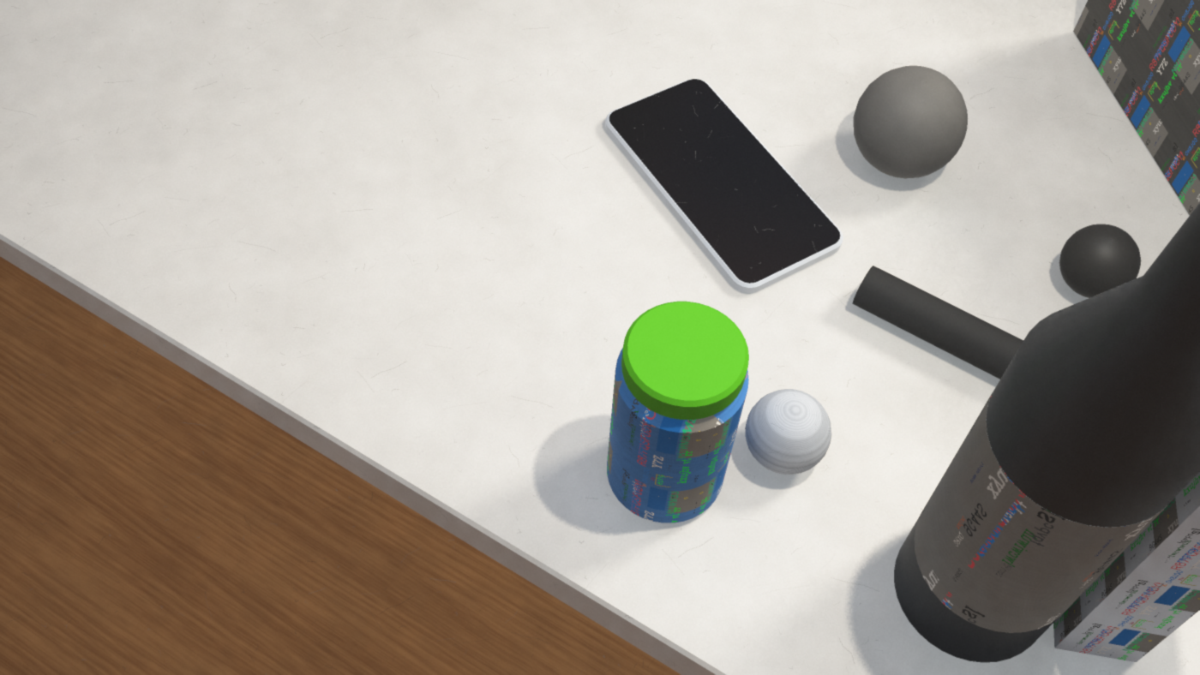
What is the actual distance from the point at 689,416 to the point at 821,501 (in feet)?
0.438

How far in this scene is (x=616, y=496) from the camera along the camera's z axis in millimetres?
602

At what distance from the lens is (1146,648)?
55.7cm

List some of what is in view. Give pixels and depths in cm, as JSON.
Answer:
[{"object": "jar", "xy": [675, 410], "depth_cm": 51.1}]

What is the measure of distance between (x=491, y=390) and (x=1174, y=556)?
33.6cm

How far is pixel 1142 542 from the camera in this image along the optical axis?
49.2 cm

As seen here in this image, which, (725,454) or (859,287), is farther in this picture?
(859,287)

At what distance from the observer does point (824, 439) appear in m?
0.595

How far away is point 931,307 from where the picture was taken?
2.143ft

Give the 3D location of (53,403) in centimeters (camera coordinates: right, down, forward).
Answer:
(-65.3, 7.8, 143.3)

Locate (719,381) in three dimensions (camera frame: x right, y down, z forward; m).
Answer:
(0.051, 0.019, 0.513)

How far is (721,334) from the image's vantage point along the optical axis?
52.7 cm

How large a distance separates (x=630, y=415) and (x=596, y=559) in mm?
97

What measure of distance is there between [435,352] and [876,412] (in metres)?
0.241

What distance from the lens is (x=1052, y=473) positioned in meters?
0.432

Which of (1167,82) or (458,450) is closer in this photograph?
(458,450)

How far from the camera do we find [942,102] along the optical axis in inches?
27.14

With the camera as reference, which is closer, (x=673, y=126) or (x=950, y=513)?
(x=950, y=513)
